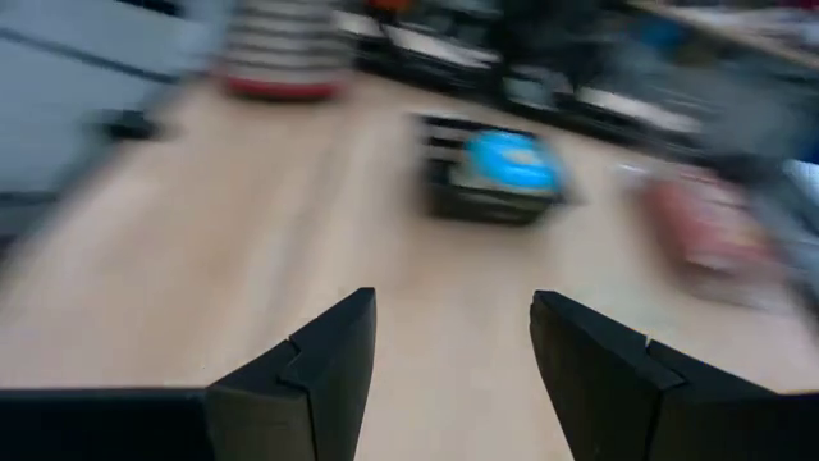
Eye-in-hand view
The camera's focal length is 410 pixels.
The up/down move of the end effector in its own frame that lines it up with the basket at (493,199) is 5.0 cm down.
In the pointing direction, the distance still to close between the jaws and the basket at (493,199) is 27.3 cm.
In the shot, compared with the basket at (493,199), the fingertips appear lower.
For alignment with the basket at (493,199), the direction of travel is right.
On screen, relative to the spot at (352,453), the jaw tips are higher.
